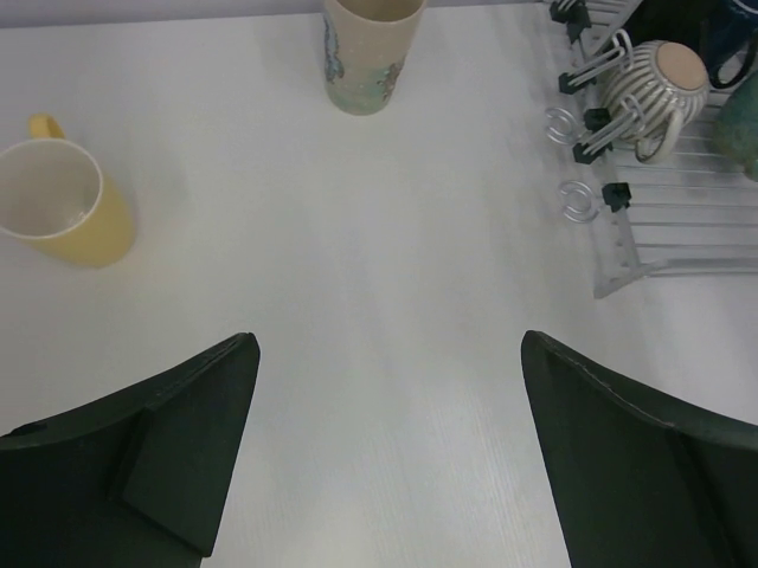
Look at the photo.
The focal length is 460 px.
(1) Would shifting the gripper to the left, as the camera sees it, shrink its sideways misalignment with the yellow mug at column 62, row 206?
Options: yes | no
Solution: yes
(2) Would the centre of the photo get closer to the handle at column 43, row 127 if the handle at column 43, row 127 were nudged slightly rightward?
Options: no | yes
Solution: yes
